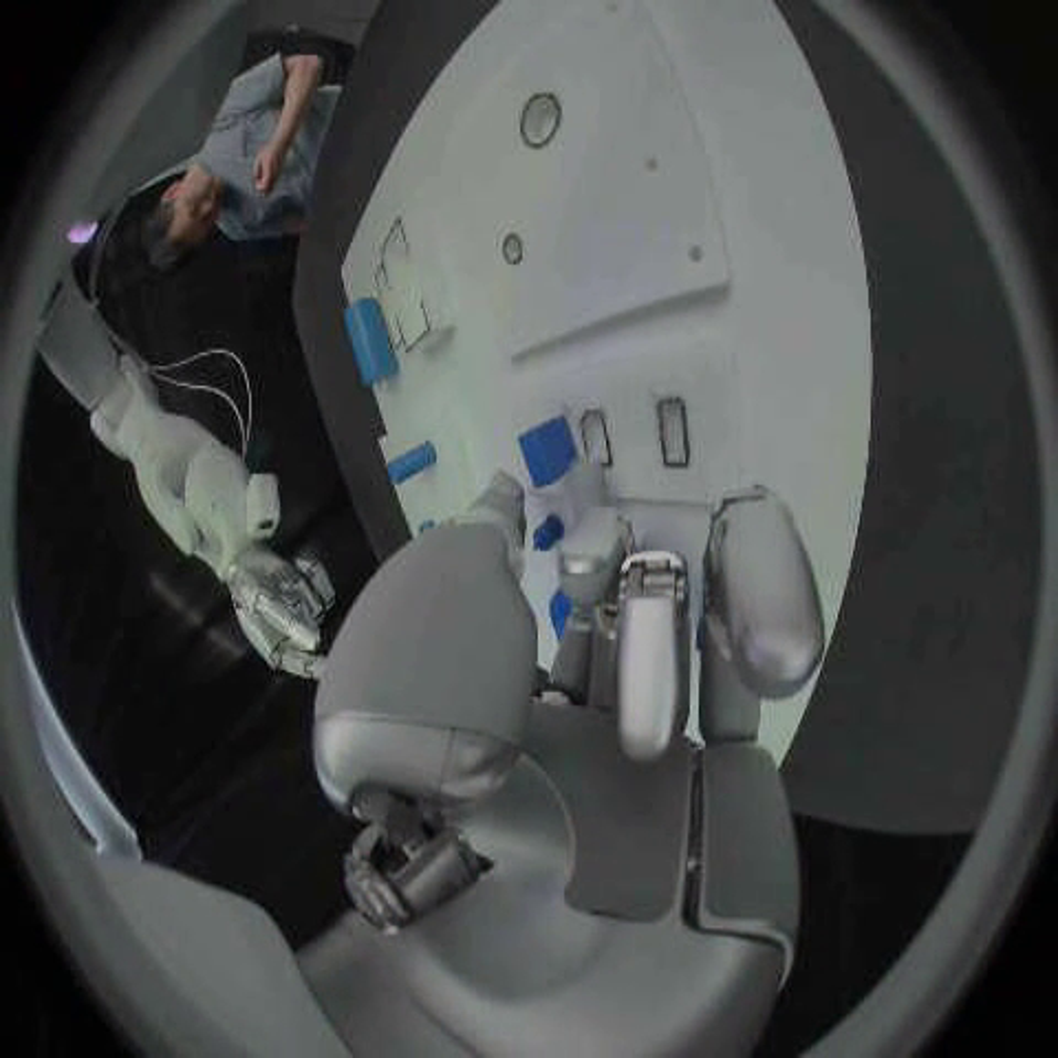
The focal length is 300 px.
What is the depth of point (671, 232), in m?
0.08
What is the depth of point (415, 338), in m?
0.17
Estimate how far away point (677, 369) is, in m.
0.10
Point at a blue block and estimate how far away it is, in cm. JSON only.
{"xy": [364, 325], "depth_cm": 20.7}
